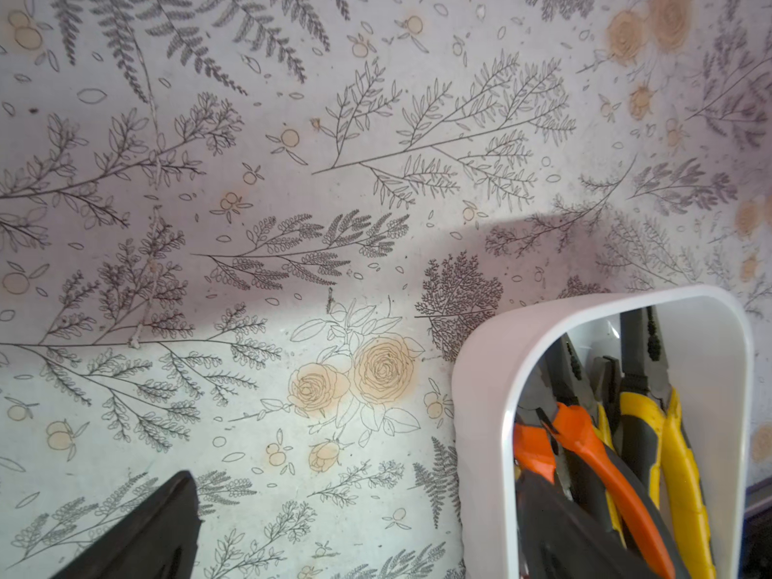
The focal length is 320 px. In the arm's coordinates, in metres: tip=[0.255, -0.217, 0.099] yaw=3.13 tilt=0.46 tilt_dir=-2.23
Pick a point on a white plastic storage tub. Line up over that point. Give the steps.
White plastic storage tub: pixel (702, 316)
Where the gripper would land: (322, 379)
Error right in the picture ≈ 0.213 m
Error up in the picture ≈ 0.029 m
Picture right, in the arm's axes = (cos(yaw), sin(yaw)) = (cos(3.13), sin(3.13)) = (-1.000, 0.012)
Picture up, in the arm's axes = (-sin(yaw), cos(yaw)) = (-0.012, -1.000)
Move = error right × picture right + error up × picture up = 0.213 × (-1.000, 0.012) + 0.029 × (-0.012, -1.000) = (-0.213, -0.026) m
New position = tip + move = (0.255, -0.217) + (-0.213, -0.026) = (0.042, -0.243) m
Distance to move = √((-0.213)² + (-0.026)²) = 0.215 m
Lined up before the move (within 0.02 m)? 0.215 ≥ 0.02, so no
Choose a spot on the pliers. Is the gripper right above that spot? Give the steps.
Pliers: pixel (654, 439)
Where the gripper would land: (322, 379)
Error right in the picture ≈ 0.177 m
Error up in the picture ≈ -0.033 m
Picture right, in the arm's axes = (cos(yaw), sin(yaw)) = (cos(3.13), sin(3.13)) = (-1.000, 0.012)
Picture up, in the arm's axes = (-sin(yaw), cos(yaw)) = (-0.012, -1.000)
Move = error right × picture right + error up × picture up = 0.177 × (-1.000, 0.012) + (-0.033) × (-0.012, -1.000) = (-0.177, 0.035) m
New position = tip + move = (0.255, -0.217) + (-0.177, 0.035) = (0.078, -0.182) m
Distance to move = √((-0.177)² + 0.035²) = 0.180 m
Lined up (within 0.02 m)? 0.180 ≥ 0.02, so no
